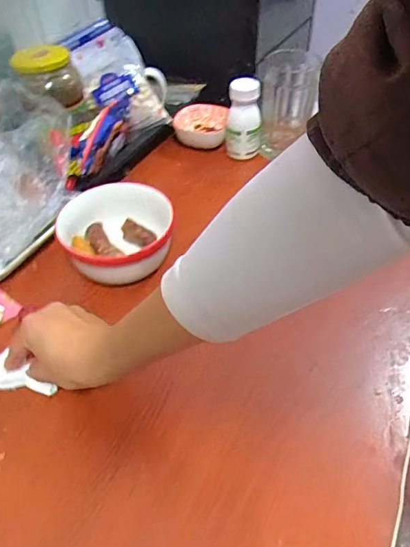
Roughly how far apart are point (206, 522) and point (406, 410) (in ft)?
0.62

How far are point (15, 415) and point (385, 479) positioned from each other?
30.8 centimetres

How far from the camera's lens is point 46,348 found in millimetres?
331

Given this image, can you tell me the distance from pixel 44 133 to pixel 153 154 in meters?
0.19

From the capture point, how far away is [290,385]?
398 mm

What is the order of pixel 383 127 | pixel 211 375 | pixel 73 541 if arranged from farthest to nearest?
pixel 211 375
pixel 73 541
pixel 383 127

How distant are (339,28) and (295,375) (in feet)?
3.02

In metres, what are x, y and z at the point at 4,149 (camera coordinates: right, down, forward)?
(-0.218, -0.136, 0.467)

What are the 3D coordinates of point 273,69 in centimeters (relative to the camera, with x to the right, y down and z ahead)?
(9.3, -27.7, 57.8)

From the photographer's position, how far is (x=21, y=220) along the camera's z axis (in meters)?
0.46

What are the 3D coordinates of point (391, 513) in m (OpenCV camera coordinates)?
(0.136, 0.174, 0.318)

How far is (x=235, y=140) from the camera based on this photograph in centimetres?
61.2

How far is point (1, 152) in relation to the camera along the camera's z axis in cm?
46.4

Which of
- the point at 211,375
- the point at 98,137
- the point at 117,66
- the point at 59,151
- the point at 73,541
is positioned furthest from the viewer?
the point at 117,66

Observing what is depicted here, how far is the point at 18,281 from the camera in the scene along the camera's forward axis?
1.563 ft

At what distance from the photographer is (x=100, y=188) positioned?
493mm

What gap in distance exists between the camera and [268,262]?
24.6cm

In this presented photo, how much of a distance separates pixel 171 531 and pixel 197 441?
0.07 metres

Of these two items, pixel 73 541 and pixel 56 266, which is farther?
pixel 56 266

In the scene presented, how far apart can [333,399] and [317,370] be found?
2.9cm

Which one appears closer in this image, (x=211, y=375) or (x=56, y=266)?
(x=211, y=375)

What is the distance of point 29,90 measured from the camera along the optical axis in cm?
50.7

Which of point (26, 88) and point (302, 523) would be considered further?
point (26, 88)
